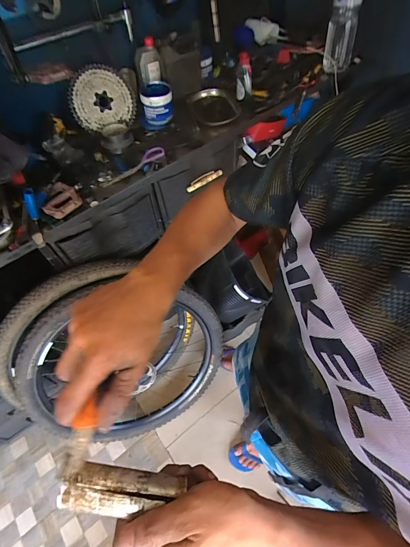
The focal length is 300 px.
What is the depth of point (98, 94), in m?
0.975
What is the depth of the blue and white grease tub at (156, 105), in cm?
103.9
